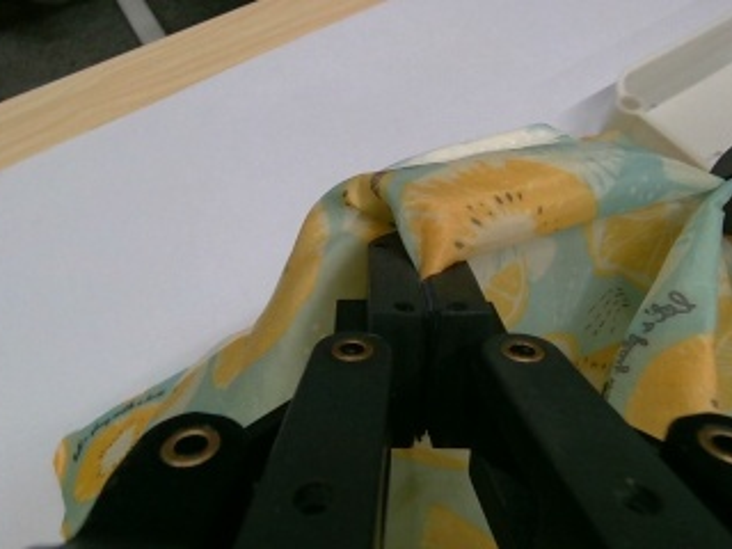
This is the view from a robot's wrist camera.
Please compute the straight-line distance between point 280,72 and point 422,428. Answer in centimeters.
34.7
What's the range from the camera to point 280,72? Answer in centimeters.
37.6
What is the distance between point 133,289 and point 3,360, measured point to point? Answer in centimeters.
7.4
Please tell me the depth of point 710,30 as seen from the camera. Answer in centimeters.
33.7
Point 133,289 or point 184,131: which one is nearer the camera?
point 133,289
Tell me if point 3,360 is beyond 40 centimetres from the camera. (Y/N)
N.
the depth at point 422,428? Answer in centimeters.
9.0
depth from camera for point 117,78
Answer in centimeters.
40.1
